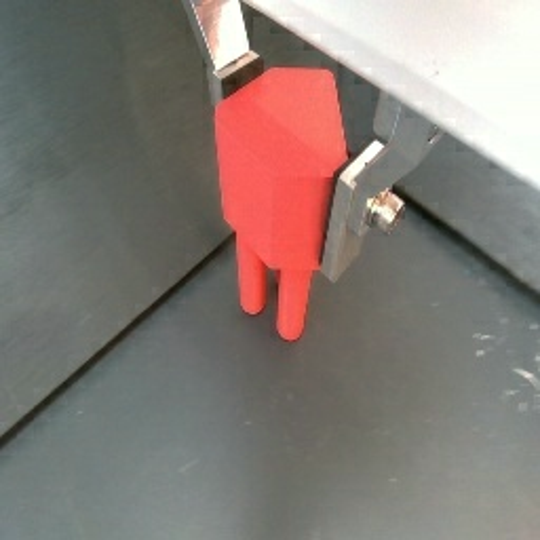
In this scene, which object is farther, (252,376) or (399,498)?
(252,376)

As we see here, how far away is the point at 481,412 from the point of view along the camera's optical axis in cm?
17.6

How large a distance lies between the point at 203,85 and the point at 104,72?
5.9 centimetres

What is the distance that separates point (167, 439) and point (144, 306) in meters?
0.06

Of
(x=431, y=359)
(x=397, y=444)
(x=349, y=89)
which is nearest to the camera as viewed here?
(x=397, y=444)

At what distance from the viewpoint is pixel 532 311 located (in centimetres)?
20.5

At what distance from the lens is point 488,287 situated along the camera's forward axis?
8.42 inches

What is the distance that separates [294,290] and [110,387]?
0.365ft

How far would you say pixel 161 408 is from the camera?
0.18m

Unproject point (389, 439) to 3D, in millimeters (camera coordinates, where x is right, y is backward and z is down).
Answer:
(65, -170, 65)

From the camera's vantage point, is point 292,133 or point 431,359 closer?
point 292,133

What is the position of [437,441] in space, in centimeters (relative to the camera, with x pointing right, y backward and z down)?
(9.0, -16.9, 6.6)

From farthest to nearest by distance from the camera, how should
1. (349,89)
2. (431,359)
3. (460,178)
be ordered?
(349,89), (460,178), (431,359)

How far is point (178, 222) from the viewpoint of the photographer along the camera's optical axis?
0.21 meters

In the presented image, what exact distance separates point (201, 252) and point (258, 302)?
0.05m

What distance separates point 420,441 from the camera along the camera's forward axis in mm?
169

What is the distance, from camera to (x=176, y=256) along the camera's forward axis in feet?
0.68

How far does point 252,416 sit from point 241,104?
11.7 centimetres

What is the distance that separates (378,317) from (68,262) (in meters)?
0.18

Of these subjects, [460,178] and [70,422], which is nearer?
[70,422]

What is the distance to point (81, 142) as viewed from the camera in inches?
7.03

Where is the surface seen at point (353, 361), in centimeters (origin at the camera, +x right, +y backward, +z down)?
(5.2, -19.1, 3.9)

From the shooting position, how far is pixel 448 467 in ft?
0.54
